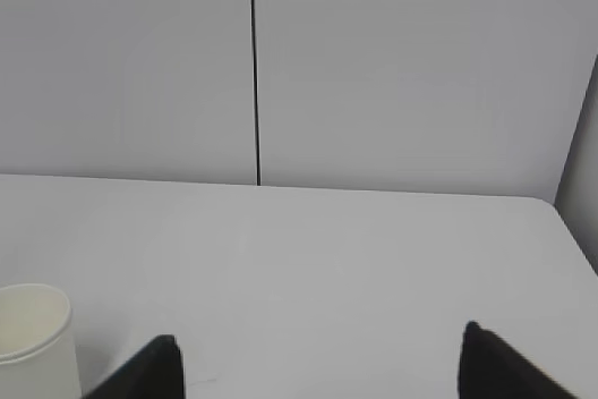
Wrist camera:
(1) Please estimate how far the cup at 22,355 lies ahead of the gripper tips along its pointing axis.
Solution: That'd be 19.4 cm.
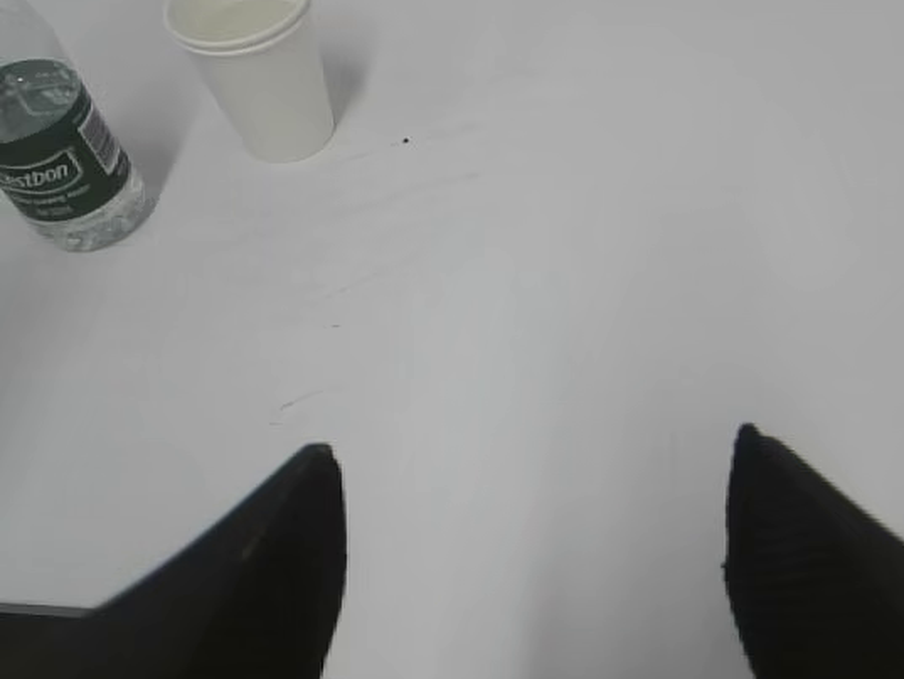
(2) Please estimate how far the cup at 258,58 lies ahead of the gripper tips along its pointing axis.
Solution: That'd be 32.4 cm.
